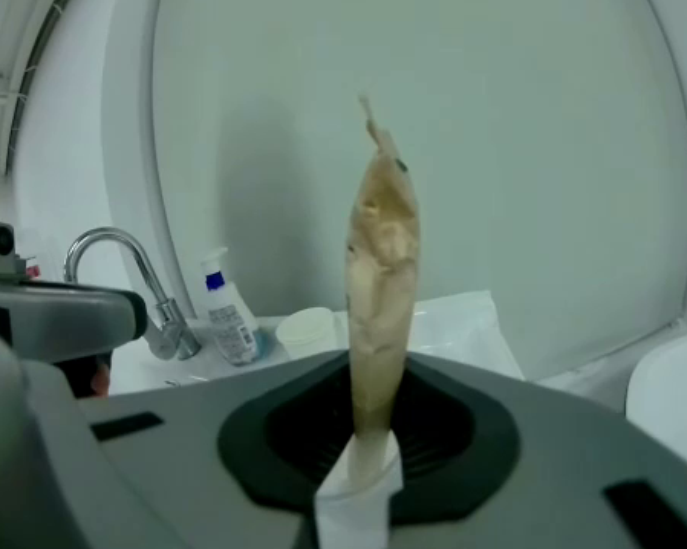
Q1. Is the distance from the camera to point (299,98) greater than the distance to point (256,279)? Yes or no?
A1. No.

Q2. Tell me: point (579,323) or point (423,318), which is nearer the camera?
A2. Point (423,318).

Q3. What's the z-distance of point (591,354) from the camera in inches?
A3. 14.7 inches.

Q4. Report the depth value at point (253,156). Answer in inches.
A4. 17.4 inches.

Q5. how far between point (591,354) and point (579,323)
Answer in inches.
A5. 4.7 inches.

